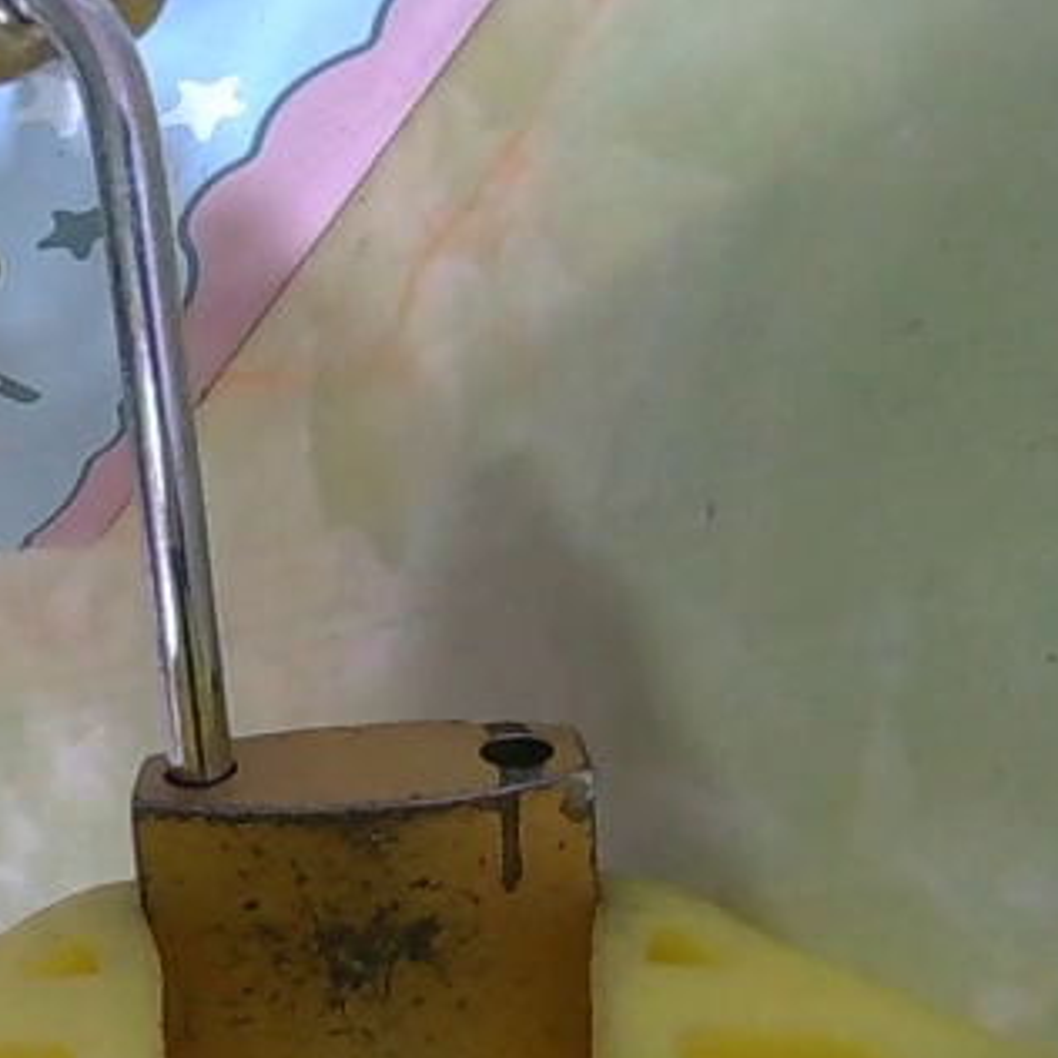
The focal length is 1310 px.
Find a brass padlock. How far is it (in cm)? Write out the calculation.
Location: (380, 878)
Opposite edges: (159, 955), (589, 925)
Size in the image = √((589 − 159)² + (955 − 925)²) = 431 px
Real size ≈ 2.7 cm
Depth = focal length × real size / size in the image = 1310 × 2.7 / 431 = 8.2 cm
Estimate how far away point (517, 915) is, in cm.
7.9
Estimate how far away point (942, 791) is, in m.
0.078
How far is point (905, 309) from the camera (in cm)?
8.0
